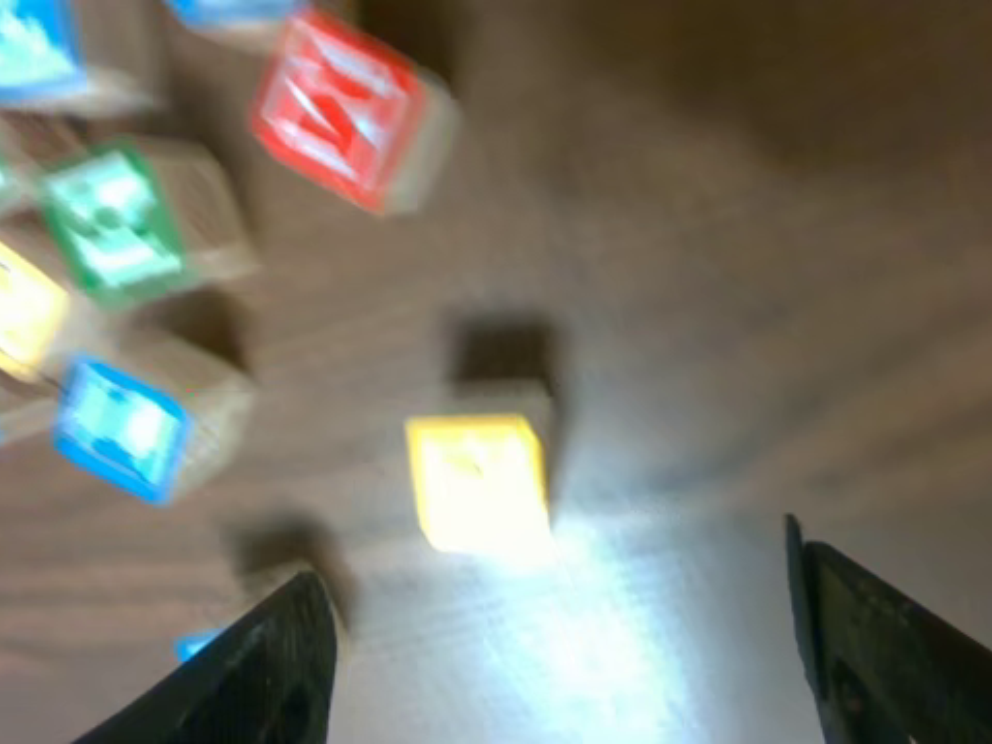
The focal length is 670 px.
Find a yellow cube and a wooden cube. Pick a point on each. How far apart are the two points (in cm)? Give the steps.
Yellow cube: at (474, 453), depth: about 15.8 cm
Wooden cube: at (354, 120), depth: about 14.3 cm
Gap across the image: about 7.7 cm
Depth gap = 15.8 - 14.3 = 1.5 cm
Straight-line distance = sqrt(gap across the image^2 + depth gap^2) = sqrt(7.7^2 + 1.5^2) = 7.8 cm
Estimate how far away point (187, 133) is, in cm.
18.0
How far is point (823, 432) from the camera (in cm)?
17.6
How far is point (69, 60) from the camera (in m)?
0.149
